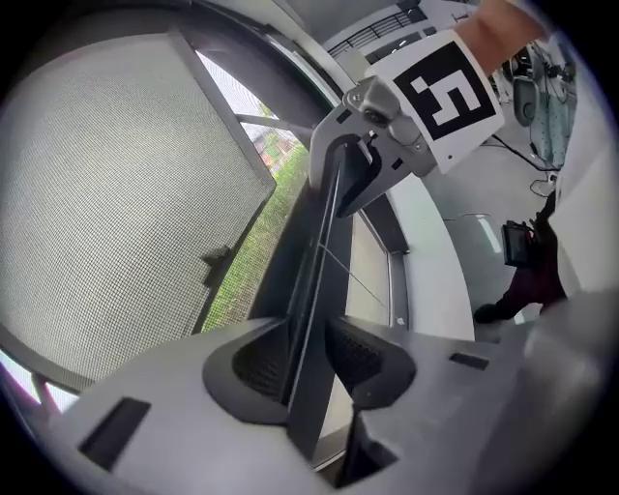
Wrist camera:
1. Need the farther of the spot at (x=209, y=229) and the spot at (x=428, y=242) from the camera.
the spot at (x=428, y=242)
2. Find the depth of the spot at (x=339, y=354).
about 8.1cm
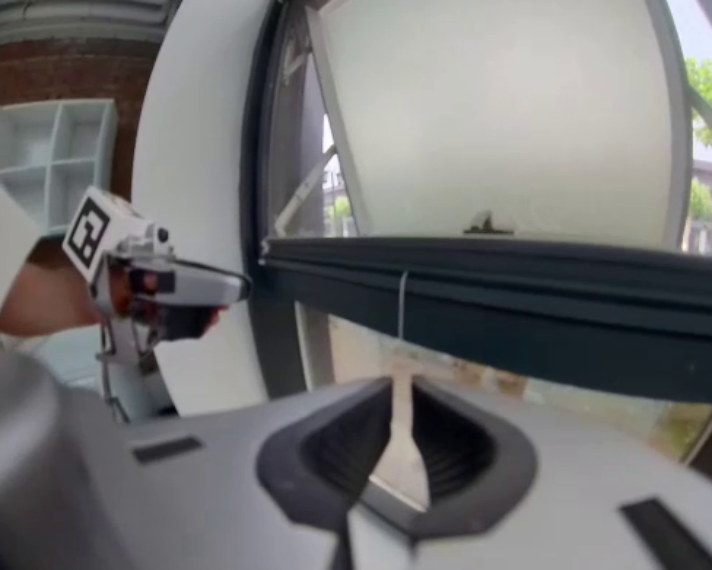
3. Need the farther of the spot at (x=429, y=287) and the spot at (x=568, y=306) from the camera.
the spot at (x=429, y=287)
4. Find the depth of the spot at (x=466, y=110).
about 33.7cm
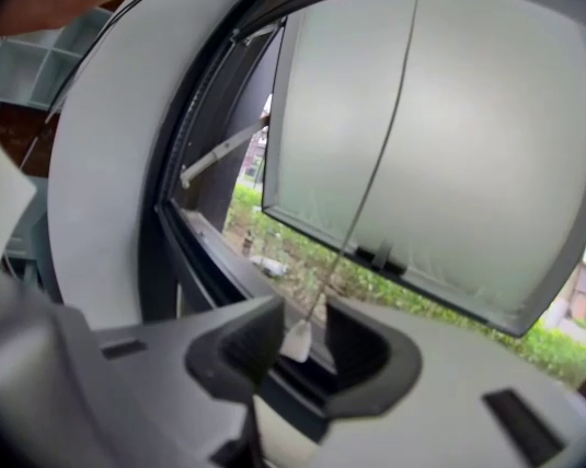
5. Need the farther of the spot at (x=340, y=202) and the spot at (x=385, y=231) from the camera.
the spot at (x=340, y=202)
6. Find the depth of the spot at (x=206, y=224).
about 38.3cm
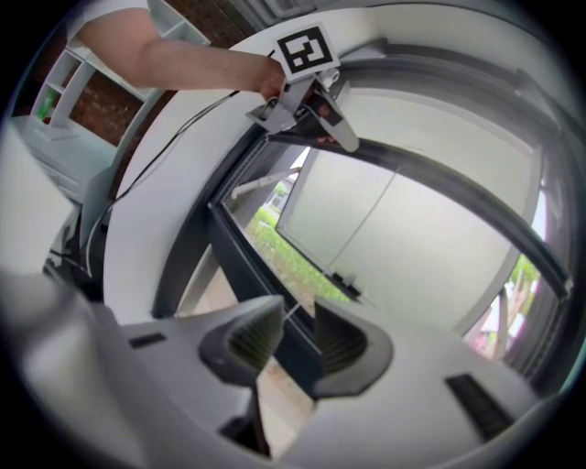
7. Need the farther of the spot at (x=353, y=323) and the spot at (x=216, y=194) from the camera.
the spot at (x=216, y=194)
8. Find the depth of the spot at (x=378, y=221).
about 40.3cm
